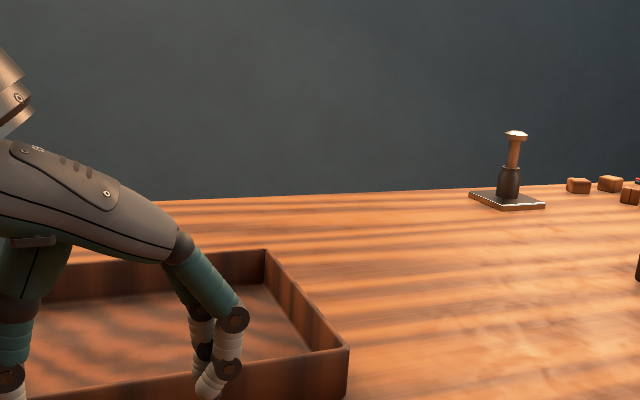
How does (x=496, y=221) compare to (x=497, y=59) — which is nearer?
(x=496, y=221)

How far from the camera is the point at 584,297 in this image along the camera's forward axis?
0.58 metres

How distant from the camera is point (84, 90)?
2259mm

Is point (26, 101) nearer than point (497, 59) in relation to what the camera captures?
Yes

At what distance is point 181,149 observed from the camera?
2.47 m

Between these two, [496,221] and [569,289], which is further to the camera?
[496,221]

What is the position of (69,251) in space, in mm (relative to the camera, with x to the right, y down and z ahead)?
(-103, 21, 231)

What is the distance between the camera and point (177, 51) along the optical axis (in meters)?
2.35

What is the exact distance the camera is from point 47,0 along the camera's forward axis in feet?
6.98

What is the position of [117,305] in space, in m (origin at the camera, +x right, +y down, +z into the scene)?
(-0.179, 0.093, 0.493)

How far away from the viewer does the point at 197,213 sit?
2.557 feet

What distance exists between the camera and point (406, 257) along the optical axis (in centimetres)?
66.3

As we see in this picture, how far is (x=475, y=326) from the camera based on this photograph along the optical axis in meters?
0.51

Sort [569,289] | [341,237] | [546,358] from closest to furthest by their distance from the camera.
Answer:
1. [546,358]
2. [569,289]
3. [341,237]

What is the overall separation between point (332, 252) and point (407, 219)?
0.19 m

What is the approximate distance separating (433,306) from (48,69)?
211.9 centimetres

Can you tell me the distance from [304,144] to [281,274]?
2.20 meters

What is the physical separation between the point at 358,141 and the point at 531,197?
1.87 meters

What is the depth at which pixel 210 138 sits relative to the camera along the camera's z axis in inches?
98.42

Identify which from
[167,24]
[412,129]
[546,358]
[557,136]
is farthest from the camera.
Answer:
[557,136]

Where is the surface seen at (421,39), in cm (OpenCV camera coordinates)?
(50.0, -79.0, 275.2)

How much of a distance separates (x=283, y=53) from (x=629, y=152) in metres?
2.34

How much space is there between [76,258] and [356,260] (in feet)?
1.00
